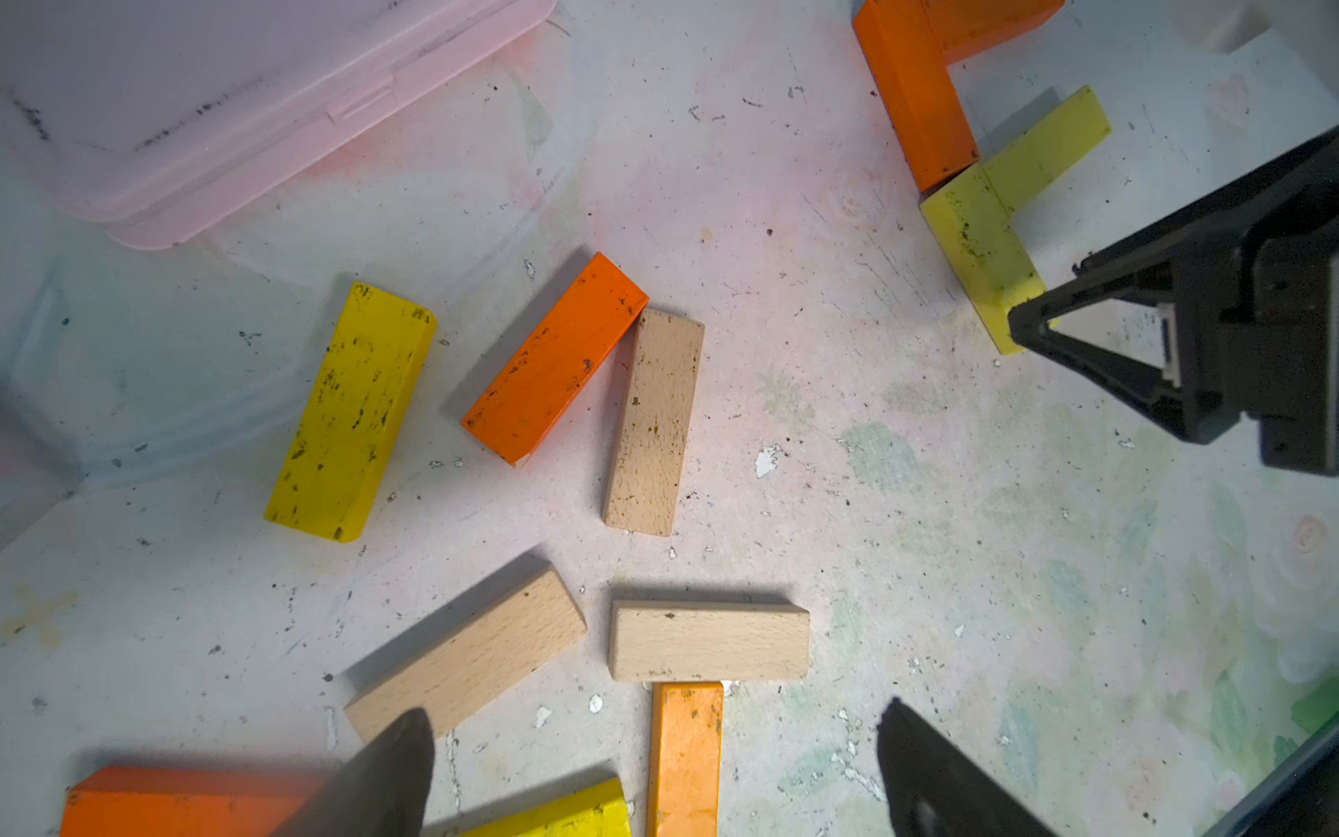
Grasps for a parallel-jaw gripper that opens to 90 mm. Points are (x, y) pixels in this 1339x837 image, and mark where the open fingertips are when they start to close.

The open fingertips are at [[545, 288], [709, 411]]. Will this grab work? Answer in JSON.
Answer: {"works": true}

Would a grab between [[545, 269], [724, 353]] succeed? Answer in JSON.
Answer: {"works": true}

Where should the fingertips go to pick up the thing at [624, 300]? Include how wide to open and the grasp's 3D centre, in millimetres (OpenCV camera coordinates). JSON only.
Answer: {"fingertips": [[500, 351], [693, 435]], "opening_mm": 90, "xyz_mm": [-24, -21, 205]}

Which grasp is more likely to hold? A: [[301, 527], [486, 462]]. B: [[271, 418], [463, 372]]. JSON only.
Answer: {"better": "B", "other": "finger_hits_object"}

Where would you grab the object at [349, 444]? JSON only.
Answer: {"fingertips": [[290, 390], [430, 437]]}

